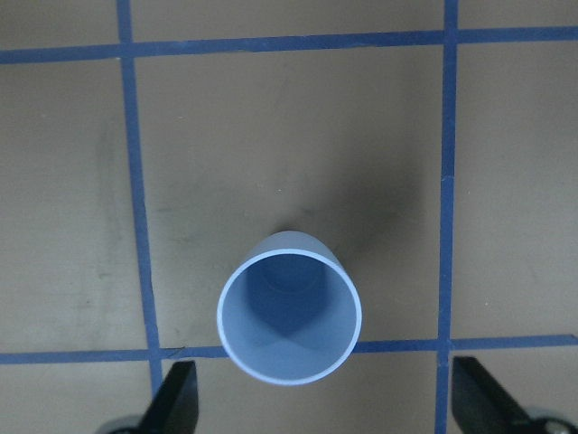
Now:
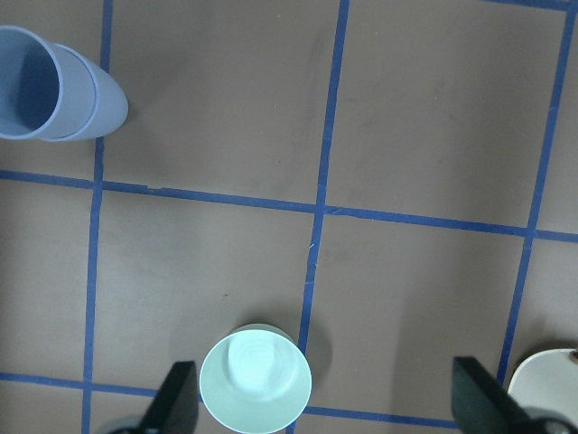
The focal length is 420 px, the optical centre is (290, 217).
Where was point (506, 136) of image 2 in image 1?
[386, 225]
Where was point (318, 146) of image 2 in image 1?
[134, 274]
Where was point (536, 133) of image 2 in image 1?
[429, 215]
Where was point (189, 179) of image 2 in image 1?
out of view
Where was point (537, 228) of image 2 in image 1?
[452, 337]
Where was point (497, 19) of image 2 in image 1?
[345, 70]
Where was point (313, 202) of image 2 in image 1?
[145, 346]
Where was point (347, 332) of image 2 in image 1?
out of view
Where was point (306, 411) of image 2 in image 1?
out of view
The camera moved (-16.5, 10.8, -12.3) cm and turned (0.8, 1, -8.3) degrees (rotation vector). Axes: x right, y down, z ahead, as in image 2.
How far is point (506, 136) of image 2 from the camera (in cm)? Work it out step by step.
In image 1: (386, 225)
Lens distortion: small
With the camera's turn undone = (386, 225) rotated by (-0.8, -1, 8.3) degrees = (376, 244)
Disparity in x = 376 - 506 = -130 px
Pixels from centre = 376 - 290 = 86 px
Depth = (focal length * move right - pixels from centre * move ahead) / disparity = (420 * (-16.5) - 86 * (-12.3)) / (-130) = (-6930 - (-1057.8)) / (-130) = -5872.2 / (-130) = 45.2 cm
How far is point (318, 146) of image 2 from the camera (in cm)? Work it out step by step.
In image 1: (134, 274)
Lens distortion: small
With the camera's turn undone = (134, 274) rotated by (-0.8, -1, 8.3) degrees = (118, 257)
Disparity in x = 118 - 318 = -200 px
Pixels from centre = 118 - 290 = -172 px
Depth = (focal length * move right - pixels from centre * move ahead) / disparity = (420 * (-16.5) - (-172) * (-12.3)) / (-200) = (-6930 - 2115.6) / (-200) = -9045.6 / (-200) = 45.2 cm
